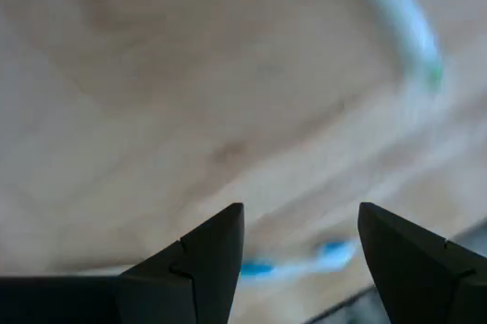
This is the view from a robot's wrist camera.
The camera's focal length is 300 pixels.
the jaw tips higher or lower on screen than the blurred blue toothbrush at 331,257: higher
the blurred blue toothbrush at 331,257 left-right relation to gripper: right
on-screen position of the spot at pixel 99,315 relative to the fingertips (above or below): below
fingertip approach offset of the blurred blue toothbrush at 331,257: 4.7 inches
